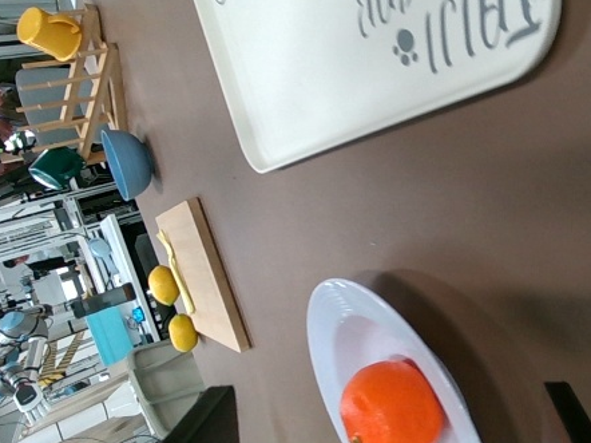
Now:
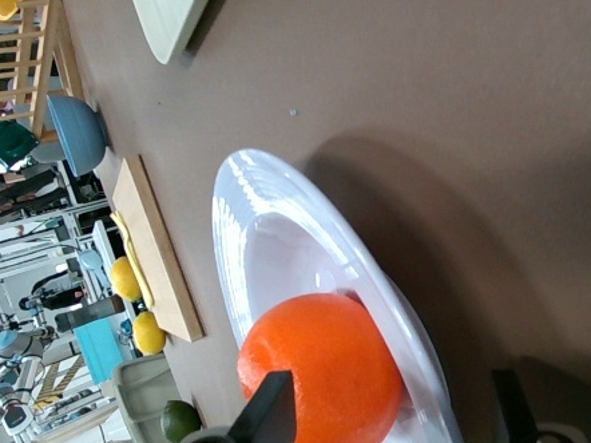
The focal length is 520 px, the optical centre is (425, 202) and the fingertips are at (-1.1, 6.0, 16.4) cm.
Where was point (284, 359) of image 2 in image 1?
[377, 409]
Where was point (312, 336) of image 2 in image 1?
[393, 394]
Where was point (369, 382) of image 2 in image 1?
[426, 420]
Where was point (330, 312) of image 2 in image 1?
[402, 378]
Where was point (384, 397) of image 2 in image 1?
[434, 429]
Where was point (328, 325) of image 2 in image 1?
[402, 387]
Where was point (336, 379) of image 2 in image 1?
[408, 420]
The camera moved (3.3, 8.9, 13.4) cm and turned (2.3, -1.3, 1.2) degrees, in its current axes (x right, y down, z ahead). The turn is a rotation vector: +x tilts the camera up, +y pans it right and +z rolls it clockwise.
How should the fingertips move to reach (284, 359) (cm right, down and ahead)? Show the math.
Match in image 1: (377, 409)
Lens distortion: small
With the camera's turn undone = (377, 409) rotated by (-2.3, 1.3, -1.2) degrees = (393, 434)
Disparity in x = 393 - 284 = 109 px
Pixels from centre = 393 - 425 = -32 px
Depth = (focal length · move right - pixels from centre · move ahead) / disparity = (520 · 3.3 - (-32) · 13.4) / 109 = (1716 - (-428.8)) / 109 = 2144.8 / 109 = 19.7 cm
Right of the camera = (x - centre x) · depth / focal length = (284 - 425) · 19.7 / 520 = -5.3 cm
Down from the camera = (y - centre y) · depth / focal length = (359 - 202) · 19.7 / 520 = 5.9 cm
Offset = (right, down, depth) - fingertips = (-5.3, 5.9, 19.7) - (-1.1, 6.0, 16.4) = (-4.2, -0.1, 3.3) cm
Between the fingers? no
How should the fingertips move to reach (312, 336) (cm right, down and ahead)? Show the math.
Match in image 1: (393, 394)
Lens distortion: small
With the camera's turn undone = (393, 394) rotated by (-2.3, 1.3, -1.2) degrees = (409, 418)
Disparity in x = 409 - 312 = 97 px
Pixels from centre = 409 - 425 = -16 px
Depth = (focal length · move right - pixels from centre · move ahead) / disparity = (520 · 3.3 - (-16) · 13.4) / 97 = (1716 - (-214.4)) / 97 = 1930.4 / 97 = 19.9 cm
Right of the camera = (x - centre x) · depth / focal length = (312 - 425) · 19.9 / 520 = -4.3 cm
Down from the camera = (y - centre y) · depth / focal length = (336 - 202) · 19.9 / 520 = 5.1 cm
Offset = (right, down, depth) - fingertips = (-4.3, 5.1, 19.9) - (-1.1, 6.0, 16.4) = (-3.2, -0.9, 3.5) cm
Between the fingers? no
